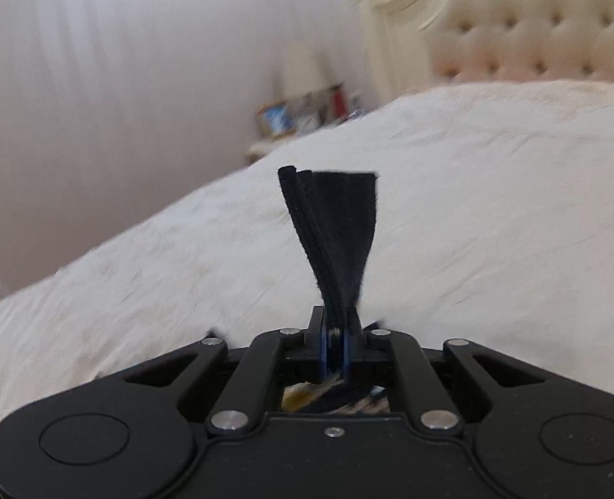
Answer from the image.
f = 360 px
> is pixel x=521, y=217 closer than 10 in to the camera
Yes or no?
no
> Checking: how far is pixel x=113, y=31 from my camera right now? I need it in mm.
1008 mm
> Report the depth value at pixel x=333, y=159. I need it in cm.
73.3 cm
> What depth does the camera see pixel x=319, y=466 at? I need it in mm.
48 mm
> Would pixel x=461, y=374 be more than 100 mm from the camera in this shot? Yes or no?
no
